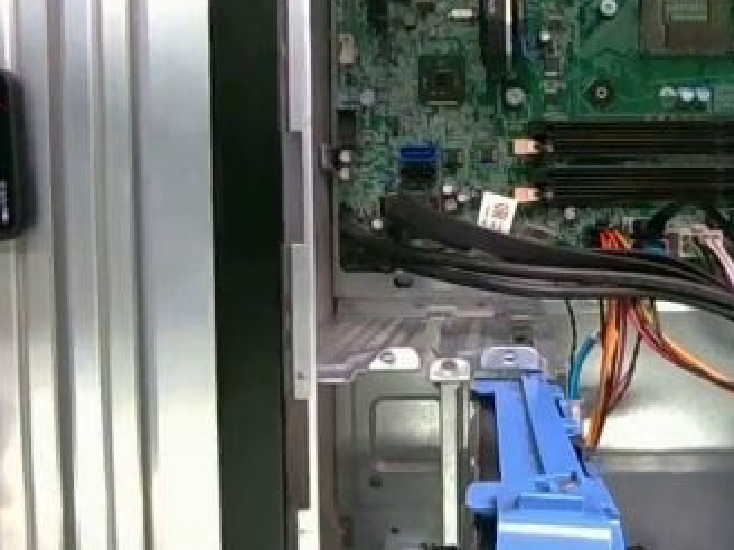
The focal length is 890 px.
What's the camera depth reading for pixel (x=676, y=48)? The z-distance from the camera to pixel (x=676, y=48) is 37.3 centimetres.
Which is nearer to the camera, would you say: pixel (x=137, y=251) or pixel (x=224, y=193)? Out of pixel (x=137, y=251) and pixel (x=224, y=193), closest to the camera is pixel (x=224, y=193).
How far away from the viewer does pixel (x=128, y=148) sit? Relative to the camera, pixel (x=128, y=148) sits at a depth of 43.6 centimetres.
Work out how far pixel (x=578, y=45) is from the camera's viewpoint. The photo places pixel (x=578, y=45) at a depth of 38.2 centimetres.
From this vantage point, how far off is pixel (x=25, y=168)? As far as I can tell, pixel (x=25, y=168) is 44.2 centimetres from the camera.
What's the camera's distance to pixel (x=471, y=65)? The z-distance from the camera to pixel (x=471, y=65) is 39.1 centimetres.
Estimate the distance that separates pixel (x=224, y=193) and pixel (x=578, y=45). Pixel (x=578, y=45) lies at a distance from pixel (x=224, y=193) of about 20.3 centimetres.
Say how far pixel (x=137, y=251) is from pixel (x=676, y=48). The distance of pixel (x=137, y=251) from pixel (x=676, y=48) is about 26.8 centimetres.
